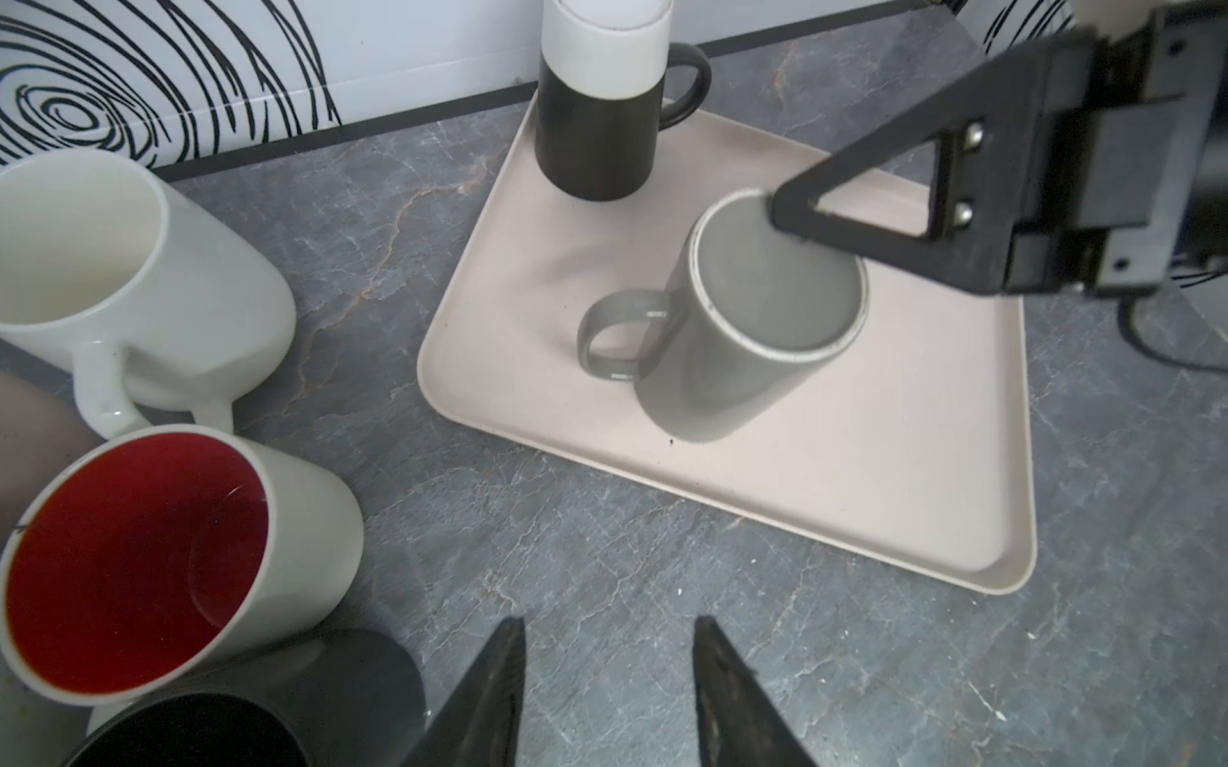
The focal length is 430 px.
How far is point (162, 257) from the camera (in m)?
0.175
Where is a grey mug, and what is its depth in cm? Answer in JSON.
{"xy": [724, 359], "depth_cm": 17.2}
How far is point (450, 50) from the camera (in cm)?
32.5
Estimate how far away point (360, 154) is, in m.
0.303
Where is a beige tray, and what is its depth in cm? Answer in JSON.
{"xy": [865, 477], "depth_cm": 26.9}
